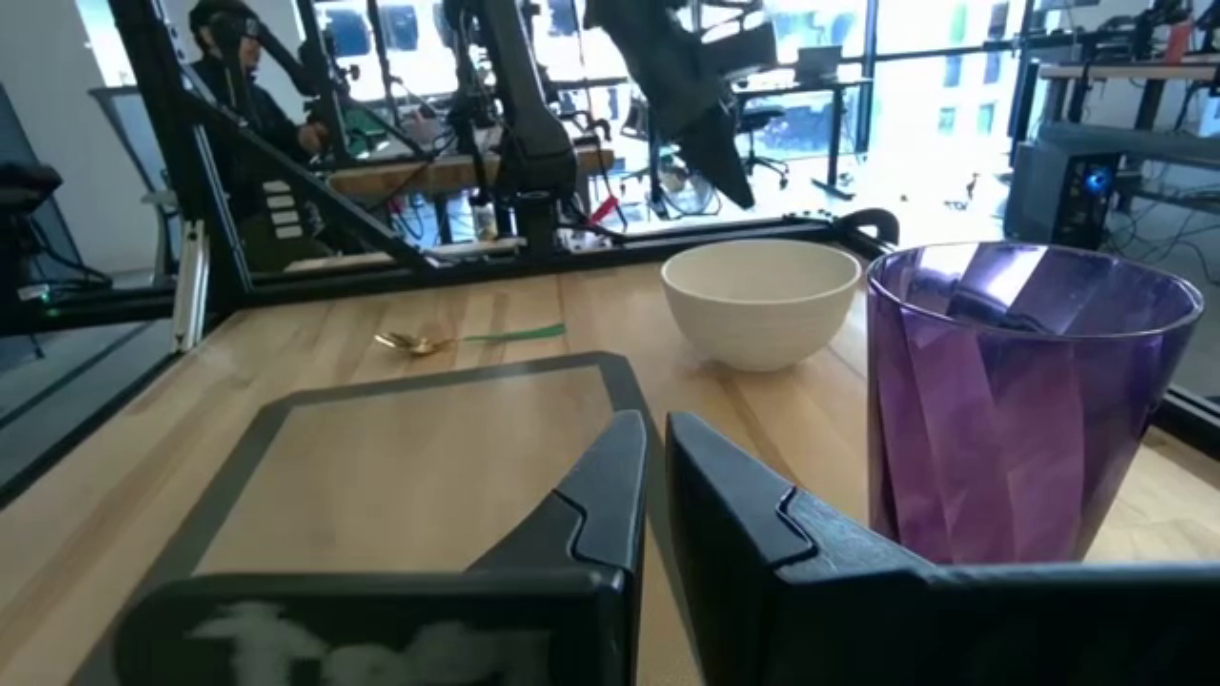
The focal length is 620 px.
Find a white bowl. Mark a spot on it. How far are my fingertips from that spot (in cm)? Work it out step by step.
Where the fingertips would meet: pixel (667, 445), depth ≈ 10.9 cm
White bowl: pixel (755, 307), depth ≈ 43.4 cm
Forward = object depth − fingertip depth = 43.4 − 10.9 = 32.5 cm
Right of the fingertips ≈ 9.3 cm
Down from the fingertips ≈ -4.1 cm
Total distance = √(forward² + right² + down²) = √(32.5² + 9.3² + (-4.1)²) = 34.1 cm
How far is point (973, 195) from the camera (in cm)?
372.3
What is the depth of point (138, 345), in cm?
63.4
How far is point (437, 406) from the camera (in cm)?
46.9
